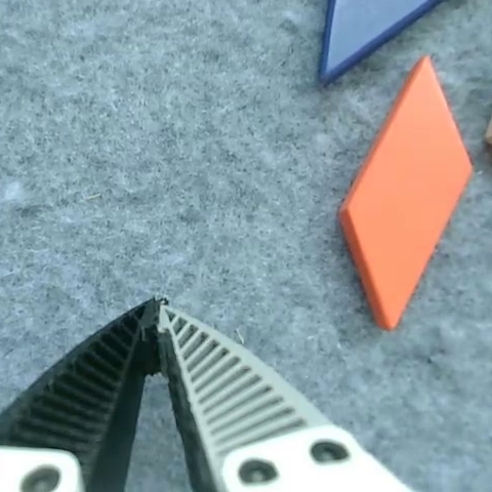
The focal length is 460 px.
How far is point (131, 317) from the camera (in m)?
0.120
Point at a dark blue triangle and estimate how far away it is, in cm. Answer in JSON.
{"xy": [364, 25], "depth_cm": 12.7}
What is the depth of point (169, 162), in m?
0.135
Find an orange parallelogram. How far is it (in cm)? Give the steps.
Position in the image: (407, 196)
Edges: (360, 170), (451, 216)
Size in pixels = √((451 − 360)² + (216 − 170)²) = 102 px
Actual size ≈ 2.6 cm
Distance from the camera = focal length × actual size ÷ size in pixels = 460 × 2.6 ÷ 102 = 11.7 cm
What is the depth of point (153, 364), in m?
0.118
